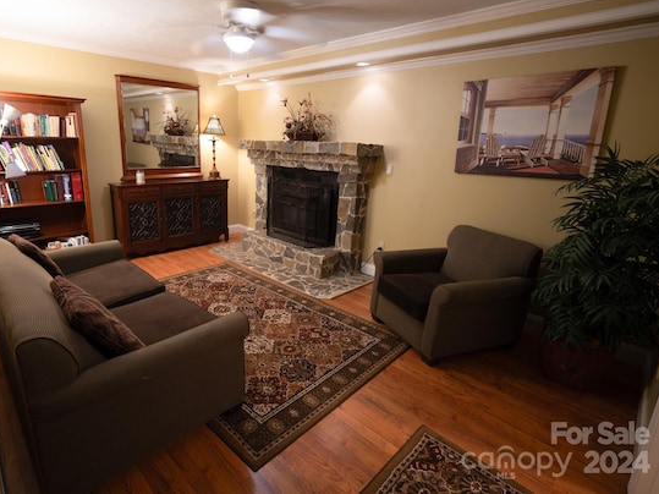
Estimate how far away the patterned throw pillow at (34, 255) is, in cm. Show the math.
Edge pixels: (10, 234), (62, 275)
Actual size ≈ 43.7 cm
Size in the image = √((62 - 10)² + (275 - 234)²) = 66 px
Focal length ≈ 350 px
Depth = focal length × actual size / size in the image = 350 × 43.7 / 66 = 231.7 cm
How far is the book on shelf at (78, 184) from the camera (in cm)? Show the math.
Edge pixels: (75, 172), (79, 200)
Actual size ≈ 32.7 cm
Size in the image = √((79 - 75)² + (200 - 172)²) = 28 px
Depth = focal length × actual size / size in the image = 350 × 32.7 / 28 = 408.8 cm
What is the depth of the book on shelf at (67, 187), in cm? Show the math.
Edge pixels: (65, 173), (68, 201)
Actual size ≈ 31.4 cm
Size in the image = √((68 - 65)² + (201 - 173)²) = 28 px
Depth = focal length × actual size / size in the image = 350 × 31.4 / 28 = 392.5 cm
